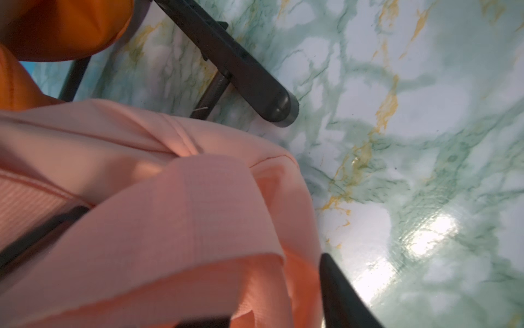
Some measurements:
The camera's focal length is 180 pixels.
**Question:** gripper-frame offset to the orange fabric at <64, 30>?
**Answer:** 7.3in left, 4.4in up and 5.0in forward.

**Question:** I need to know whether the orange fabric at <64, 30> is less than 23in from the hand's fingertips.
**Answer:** Yes.

